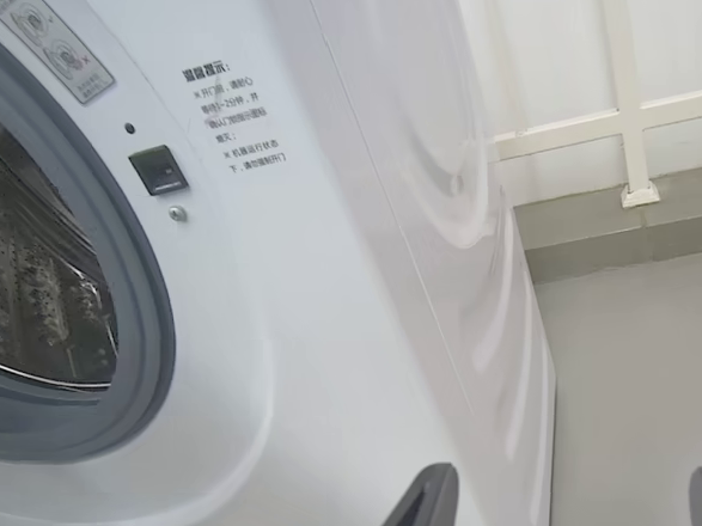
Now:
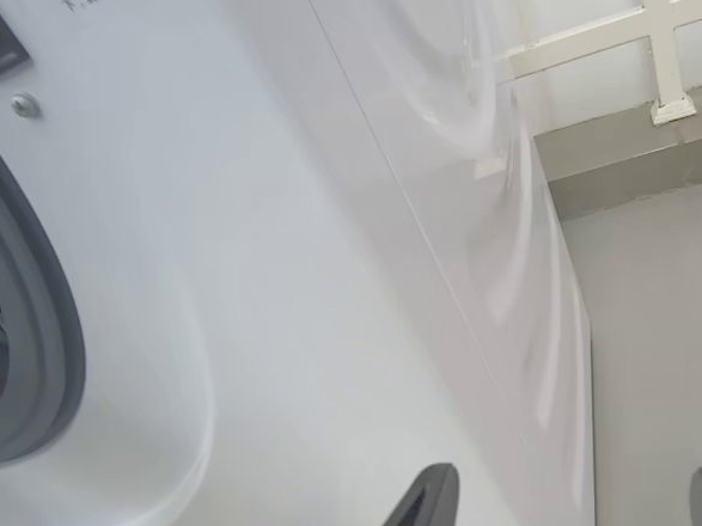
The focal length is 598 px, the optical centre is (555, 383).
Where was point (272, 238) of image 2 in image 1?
[334, 311]
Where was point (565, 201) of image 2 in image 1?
[539, 267]
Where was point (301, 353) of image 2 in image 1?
[341, 387]
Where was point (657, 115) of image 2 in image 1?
[626, 199]
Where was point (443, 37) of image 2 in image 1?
[452, 161]
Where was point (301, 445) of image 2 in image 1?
[328, 454]
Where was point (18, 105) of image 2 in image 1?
[173, 213]
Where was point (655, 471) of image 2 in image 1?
[601, 503]
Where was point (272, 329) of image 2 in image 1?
[323, 369]
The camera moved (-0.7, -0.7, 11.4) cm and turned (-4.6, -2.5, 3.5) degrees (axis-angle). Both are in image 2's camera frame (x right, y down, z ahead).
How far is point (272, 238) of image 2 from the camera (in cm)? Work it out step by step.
Match in image 1: (334, 311)
Lens distortion: small
With the camera's turn undone = (334, 311) rotated by (4.6, 2.5, -3.5) degrees = (355, 276)
Disparity in x = 355 − 272 = 83 px
Pixels from centre = 355 − 555 = -200 px
Depth = (focal length × move right − pixels from centre × move ahead) / disparity = (598 × (-0.7) − (-200) × 11.4) / 83 = (-418.6 − (-2280)) / 83 = 1861.4 / 83 = 22.4 cm
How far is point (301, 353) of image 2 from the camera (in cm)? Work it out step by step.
Match in image 1: (341, 387)
Lens distortion: small
With the camera's turn undone = (341, 387) rotated by (4.6, 2.5, -3.5) degrees = (369, 351)
Disparity in x = 369 − 301 = 68 px
Pixels from centre = 369 − 555 = -186 px
Depth = (focal length × move right − pixels from centre × move ahead) / disparity = (598 × (-0.7) − (-186) × 11.4) / 68 = (-418.6 − (-2120.4)) / 68 = 1701.8 / 68 = 25.0 cm
